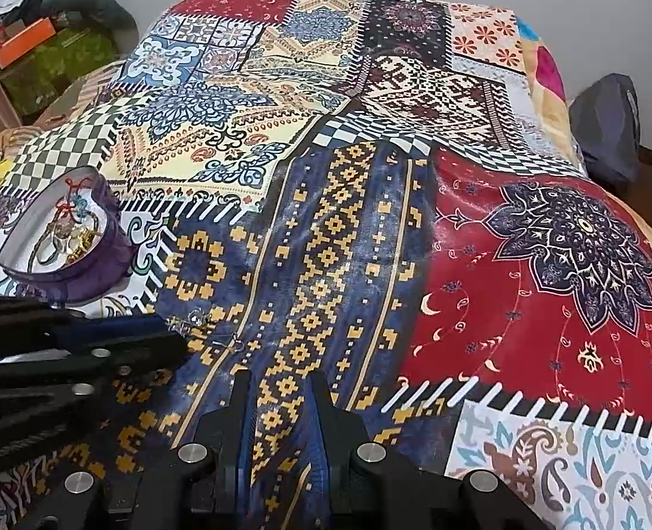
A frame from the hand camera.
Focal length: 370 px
(1) camera distance: the surface at column 515, row 139 less than the surface at column 545, row 54?
A: No
B: Yes
Solution: B
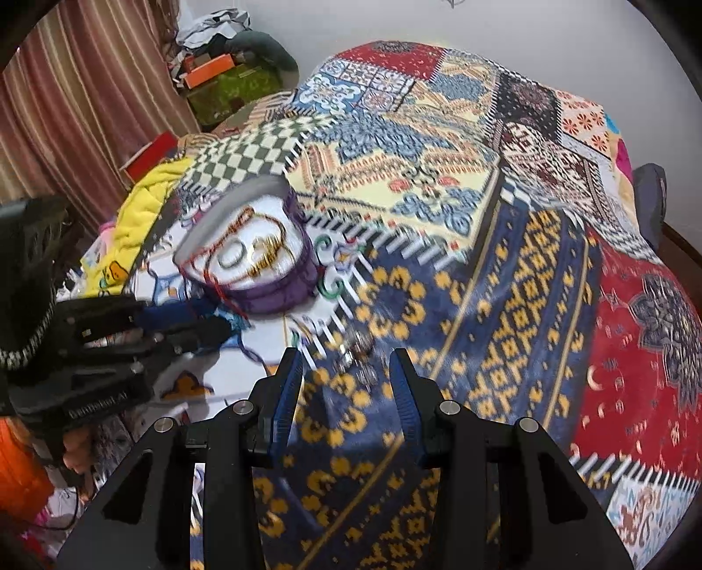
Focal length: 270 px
(2) camera distance: the surface at column 152, row 154 less than the surface at column 416, row 429?
A: No
B: Yes
Solution: A
